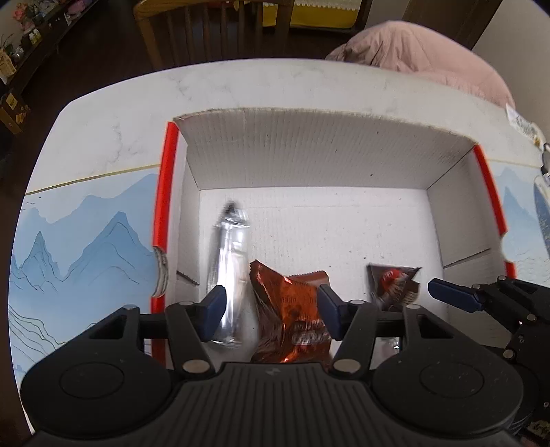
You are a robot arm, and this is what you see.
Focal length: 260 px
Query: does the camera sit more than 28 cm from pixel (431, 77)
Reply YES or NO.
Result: YES
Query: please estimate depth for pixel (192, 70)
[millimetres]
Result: Looks like 324 mm.
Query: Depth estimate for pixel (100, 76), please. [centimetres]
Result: Close to 131.1 cm.
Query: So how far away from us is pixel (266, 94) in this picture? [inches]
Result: That's 12.3 in.
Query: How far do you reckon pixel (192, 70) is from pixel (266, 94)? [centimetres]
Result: That's roughly 12.9 cm.
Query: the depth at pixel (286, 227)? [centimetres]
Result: 25.4 cm.
